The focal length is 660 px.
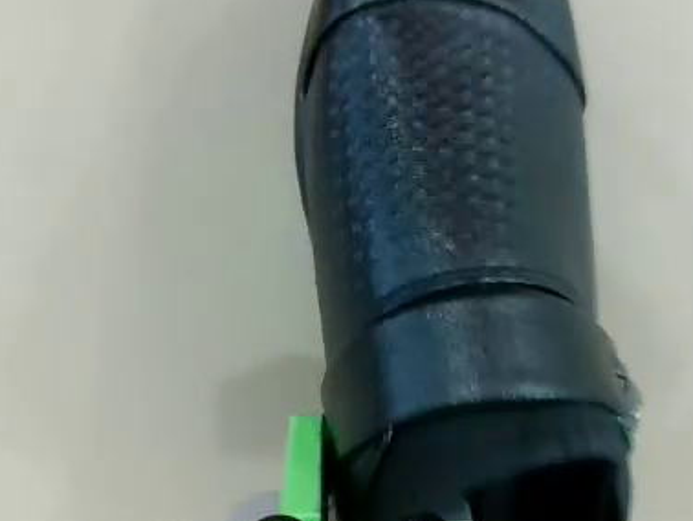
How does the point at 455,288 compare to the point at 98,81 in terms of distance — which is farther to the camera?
the point at 98,81

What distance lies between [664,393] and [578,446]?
0.489ft

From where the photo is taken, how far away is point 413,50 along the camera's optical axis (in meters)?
0.138

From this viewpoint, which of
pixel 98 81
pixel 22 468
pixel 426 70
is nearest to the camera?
pixel 426 70

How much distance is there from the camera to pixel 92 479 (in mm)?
243

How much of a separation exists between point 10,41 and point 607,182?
226 mm

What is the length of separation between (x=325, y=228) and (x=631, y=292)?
13.9 centimetres

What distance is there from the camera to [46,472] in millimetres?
243

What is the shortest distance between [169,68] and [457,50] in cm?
12.1

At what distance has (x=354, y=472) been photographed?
0.390ft

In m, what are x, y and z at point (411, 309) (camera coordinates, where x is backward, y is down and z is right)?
(-0.122, 0.009, 0.012)

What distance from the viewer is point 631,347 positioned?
0.754 feet

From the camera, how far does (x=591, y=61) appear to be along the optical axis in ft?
0.711

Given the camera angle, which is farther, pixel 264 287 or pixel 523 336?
pixel 264 287

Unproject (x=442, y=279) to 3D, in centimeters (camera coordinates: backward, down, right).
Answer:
(-12.2, 0.4, 1.8)

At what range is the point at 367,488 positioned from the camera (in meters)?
0.113

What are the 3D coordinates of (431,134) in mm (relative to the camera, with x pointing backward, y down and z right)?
(-132, -25, 17)

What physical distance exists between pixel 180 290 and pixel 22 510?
0.407 ft

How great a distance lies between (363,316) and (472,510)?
0.138 feet

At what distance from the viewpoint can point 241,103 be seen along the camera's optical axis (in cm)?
22.2

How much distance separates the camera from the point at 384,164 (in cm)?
13.3

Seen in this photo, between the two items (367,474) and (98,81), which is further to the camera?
(98,81)

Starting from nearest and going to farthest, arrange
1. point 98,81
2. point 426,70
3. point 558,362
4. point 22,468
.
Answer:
1. point 558,362
2. point 426,70
3. point 98,81
4. point 22,468
